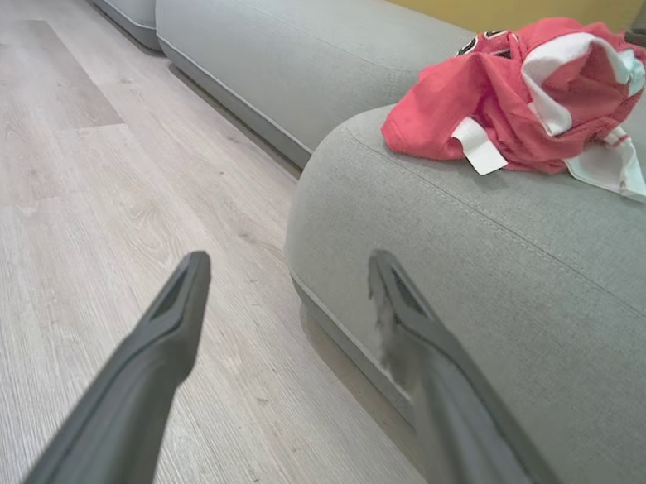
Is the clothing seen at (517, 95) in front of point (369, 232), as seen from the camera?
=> Yes
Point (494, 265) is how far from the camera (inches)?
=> Point (494, 265) sits about 14.2 inches away.
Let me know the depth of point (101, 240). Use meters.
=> It's 0.734 meters away.
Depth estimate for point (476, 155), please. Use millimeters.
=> About 391 millimeters from the camera.
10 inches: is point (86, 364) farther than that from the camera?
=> Yes
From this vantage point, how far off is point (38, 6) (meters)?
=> 1.919 meters, roughly.
